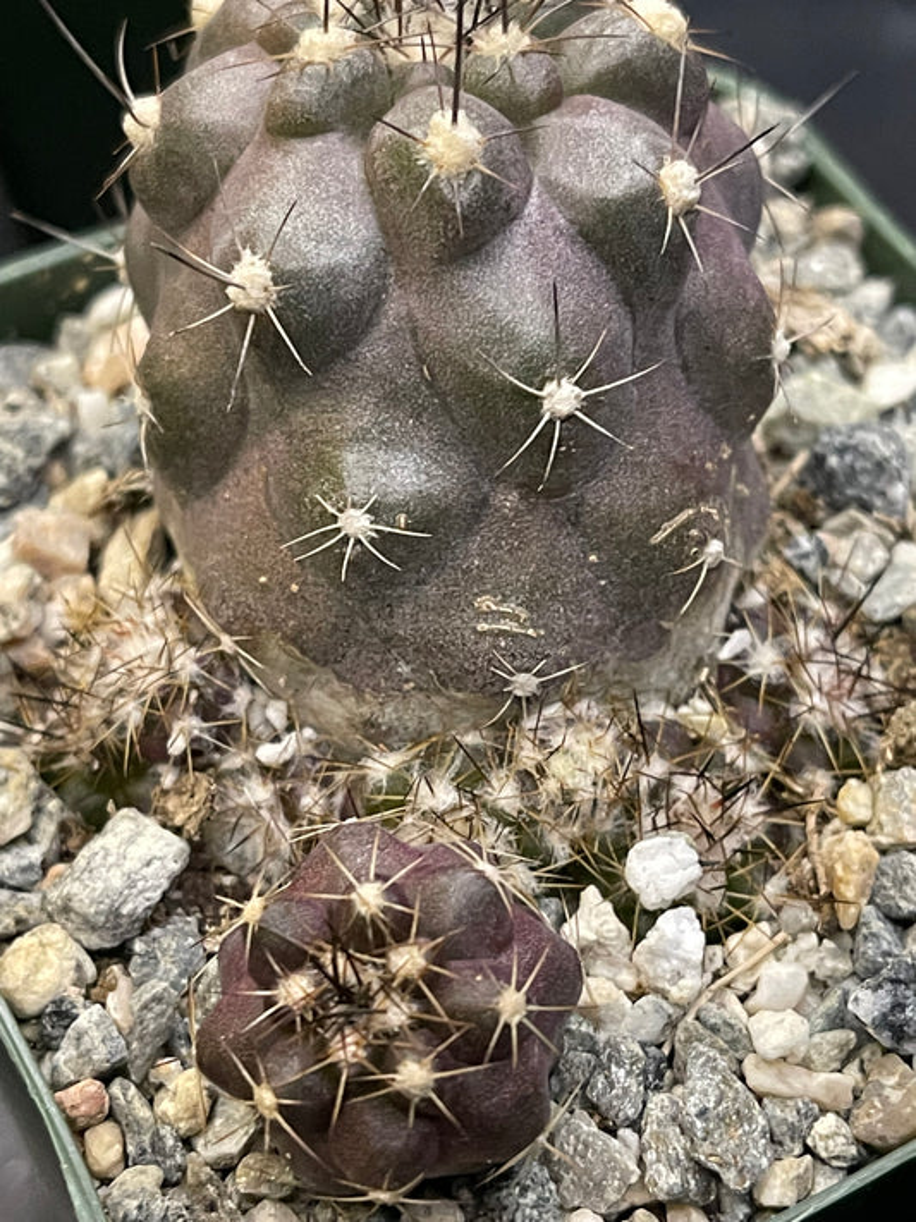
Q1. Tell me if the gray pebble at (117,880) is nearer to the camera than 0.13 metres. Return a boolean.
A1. False

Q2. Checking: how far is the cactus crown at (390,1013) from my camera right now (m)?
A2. Around 0.166 metres.

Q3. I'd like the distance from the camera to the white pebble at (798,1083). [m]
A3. Around 0.188 metres.

